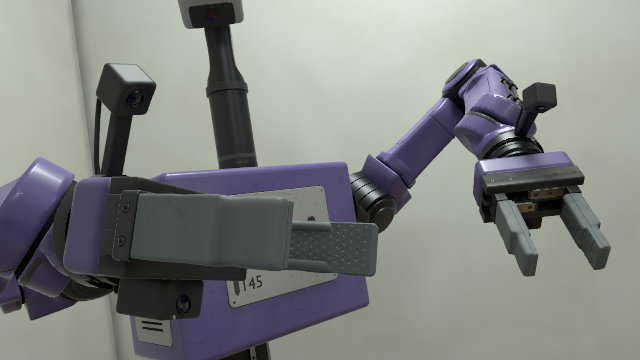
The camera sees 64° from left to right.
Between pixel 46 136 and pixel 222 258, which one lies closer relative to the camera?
pixel 222 258

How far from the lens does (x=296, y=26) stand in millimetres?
1566

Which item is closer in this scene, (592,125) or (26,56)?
(26,56)

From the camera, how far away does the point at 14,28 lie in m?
1.28

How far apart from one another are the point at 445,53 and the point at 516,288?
721mm

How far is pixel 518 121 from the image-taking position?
22.01 inches

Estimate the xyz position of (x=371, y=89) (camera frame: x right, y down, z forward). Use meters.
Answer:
(0.155, -0.272, 1.544)

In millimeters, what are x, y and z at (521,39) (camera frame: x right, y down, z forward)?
(600, -418, 1533)

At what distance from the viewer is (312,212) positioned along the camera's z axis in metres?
0.79

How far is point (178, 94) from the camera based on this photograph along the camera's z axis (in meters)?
1.57

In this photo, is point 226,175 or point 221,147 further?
point 221,147

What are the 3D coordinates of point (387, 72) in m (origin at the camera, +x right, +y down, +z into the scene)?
(0.203, -0.323, 1.545)

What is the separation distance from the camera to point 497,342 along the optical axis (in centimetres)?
148.4

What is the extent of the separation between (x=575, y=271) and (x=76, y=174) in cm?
145.9

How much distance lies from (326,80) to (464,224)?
592mm

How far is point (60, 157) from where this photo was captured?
4.583 feet

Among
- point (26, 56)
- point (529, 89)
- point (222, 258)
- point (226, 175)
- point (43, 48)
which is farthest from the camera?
point (43, 48)

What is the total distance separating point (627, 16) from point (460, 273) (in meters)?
0.91

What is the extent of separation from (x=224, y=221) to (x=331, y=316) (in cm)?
60.5

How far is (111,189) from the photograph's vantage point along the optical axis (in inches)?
10.00

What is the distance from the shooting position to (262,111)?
1556mm

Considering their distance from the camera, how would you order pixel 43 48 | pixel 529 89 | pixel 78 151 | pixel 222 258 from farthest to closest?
1. pixel 78 151
2. pixel 43 48
3. pixel 529 89
4. pixel 222 258

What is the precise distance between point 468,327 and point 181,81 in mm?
1125
